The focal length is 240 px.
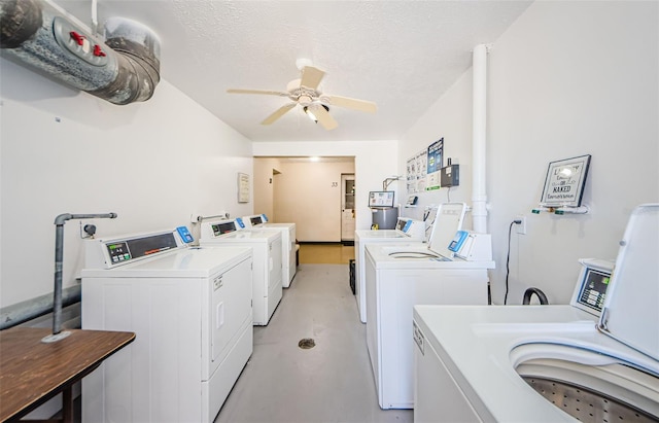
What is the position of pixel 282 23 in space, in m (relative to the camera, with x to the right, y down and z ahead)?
(-0.28, -1.12, 1.45)

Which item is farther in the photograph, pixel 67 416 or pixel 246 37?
pixel 246 37

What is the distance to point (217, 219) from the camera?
3.08m

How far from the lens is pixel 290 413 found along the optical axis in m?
1.46

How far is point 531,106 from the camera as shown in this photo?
1330 millimetres

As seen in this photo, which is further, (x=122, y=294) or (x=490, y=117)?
(x=490, y=117)

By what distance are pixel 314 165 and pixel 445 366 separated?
260 inches

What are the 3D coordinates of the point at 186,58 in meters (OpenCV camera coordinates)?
(-1.06, -1.14, 1.81)

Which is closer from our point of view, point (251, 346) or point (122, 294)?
point (122, 294)

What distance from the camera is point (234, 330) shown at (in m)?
1.65

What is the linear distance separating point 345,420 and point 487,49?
2550mm

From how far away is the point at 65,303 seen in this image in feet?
4.34

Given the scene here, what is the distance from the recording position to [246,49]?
5.58 ft

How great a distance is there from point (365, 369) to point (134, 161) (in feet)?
7.69

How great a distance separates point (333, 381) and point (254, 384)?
1.79ft

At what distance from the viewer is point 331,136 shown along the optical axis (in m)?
3.97

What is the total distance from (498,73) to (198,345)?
2435 mm

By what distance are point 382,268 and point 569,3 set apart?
153 centimetres

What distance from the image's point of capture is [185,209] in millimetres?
2459

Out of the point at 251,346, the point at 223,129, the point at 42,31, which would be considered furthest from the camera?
the point at 223,129

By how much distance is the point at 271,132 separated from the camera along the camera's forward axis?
3.77 metres

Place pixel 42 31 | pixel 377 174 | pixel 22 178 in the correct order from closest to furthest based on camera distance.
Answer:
pixel 42 31 < pixel 22 178 < pixel 377 174

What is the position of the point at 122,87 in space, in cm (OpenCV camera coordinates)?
(-115, -68, 135)
